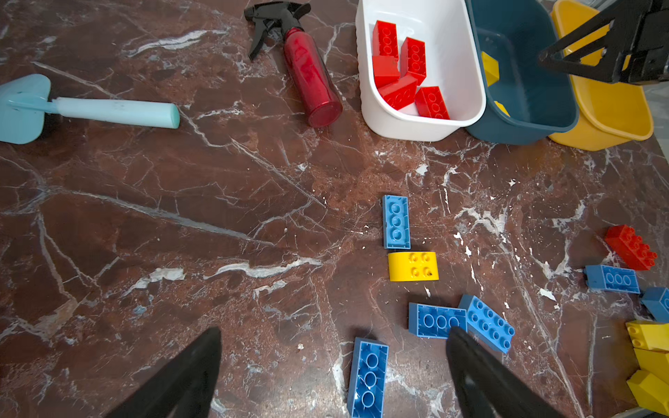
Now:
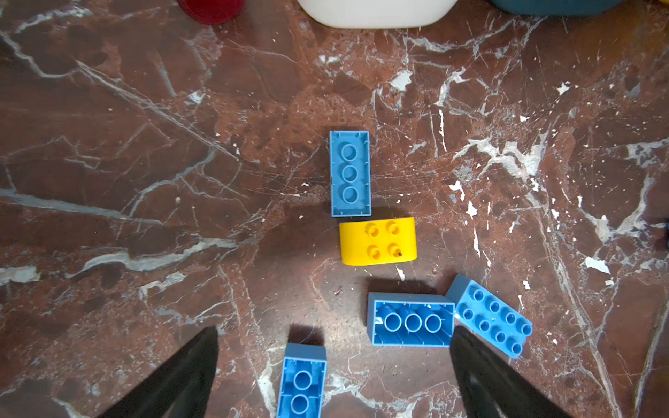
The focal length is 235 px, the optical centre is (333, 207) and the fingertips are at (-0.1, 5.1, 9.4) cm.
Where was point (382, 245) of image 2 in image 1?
[420, 267]
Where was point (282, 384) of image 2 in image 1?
[357, 364]
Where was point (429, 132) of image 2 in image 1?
[439, 201]
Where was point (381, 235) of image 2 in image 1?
[419, 261]
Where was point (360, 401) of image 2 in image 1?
[404, 388]
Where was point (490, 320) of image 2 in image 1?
[488, 323]
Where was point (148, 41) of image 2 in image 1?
[275, 132]
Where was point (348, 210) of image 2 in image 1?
[396, 245]
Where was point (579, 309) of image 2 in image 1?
[541, 325]
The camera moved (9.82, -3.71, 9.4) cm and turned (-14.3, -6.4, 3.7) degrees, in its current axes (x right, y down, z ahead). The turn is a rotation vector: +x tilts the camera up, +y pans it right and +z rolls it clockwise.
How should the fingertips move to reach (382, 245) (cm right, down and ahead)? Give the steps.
Same point in image 1: (420, 267)
Lens distortion: small
Without the rotation = (420, 267) rotated by (14.3, 6.4, -3.7) degrees = (450, 202)
Shift in x = 450 - 382 = 68 px
Pixels from centre = 450 - 333 = 117 px
Depth = (focal length * move right - pixels from centre * move ahead) / shift = (235 * 9.82 - 117 * 9.4) / 68 = (2307.7 - 1099.8) / 68 = 1207.9 / 68 = 17.8 cm
Right of the camera ≈ 3.8 cm
Down from the camera ≈ 2.6 cm
Offset = (right, down, depth) - fingertips = (3.8, 2.6, 17.8) - (-0.1, 5.1, 9.4) = (3.9, -2.5, 8.4) cm
Would the fingertips close on that exact spot? no
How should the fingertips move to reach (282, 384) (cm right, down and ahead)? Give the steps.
Same point in image 1: (357, 364)
Lens distortion: small
Without the rotation = (357, 364) rotated by (14.3, 6.4, -3.7) degrees = (387, 290)
Shift in x = 387 - 282 = 105 px
Pixels from centre = 387 - 333 = 54 px
Depth = (focal length * move right - pixels from centre * move ahead) / shift = (235 * 9.82 - 54 * 9.4) / 105 = (2307.7 - 507.6) / 105 = 1800.1 / 105 = 17.1 cm
Right of the camera ≈ -3.7 cm
Down from the camera ≈ 12.1 cm
Offset = (right, down, depth) - fingertips = (-3.7, 12.1, 17.1) - (-0.1, 5.1, 9.4) = (-3.6, 7.0, 7.7) cm
Would the fingertips close on that exact spot? no
